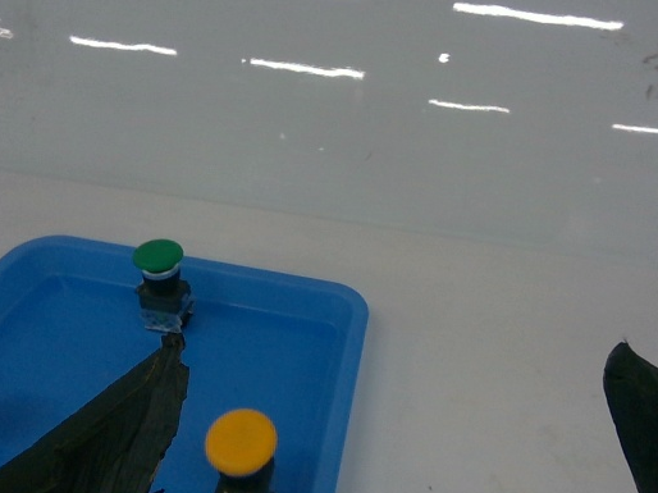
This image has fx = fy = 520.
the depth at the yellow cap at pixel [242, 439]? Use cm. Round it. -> 28
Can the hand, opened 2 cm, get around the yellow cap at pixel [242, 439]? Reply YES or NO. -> NO.
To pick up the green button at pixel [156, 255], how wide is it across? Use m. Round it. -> 0.04
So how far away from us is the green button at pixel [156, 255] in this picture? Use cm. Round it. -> 40
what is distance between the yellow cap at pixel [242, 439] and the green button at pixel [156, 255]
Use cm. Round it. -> 18
